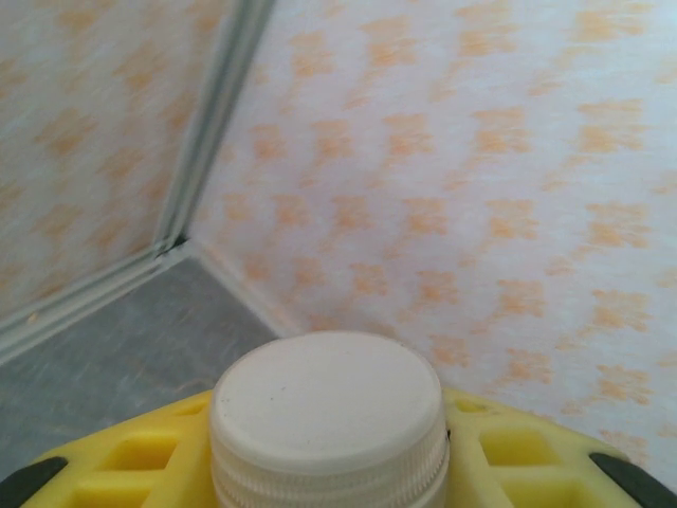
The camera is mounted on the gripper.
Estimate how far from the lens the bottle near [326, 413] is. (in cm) 6.7
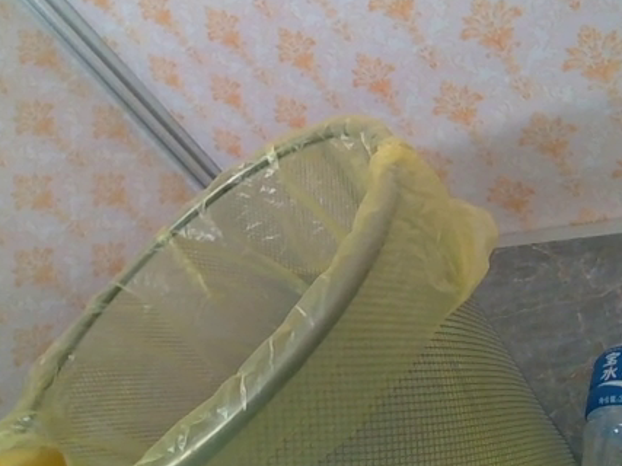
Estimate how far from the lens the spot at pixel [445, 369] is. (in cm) 25.1
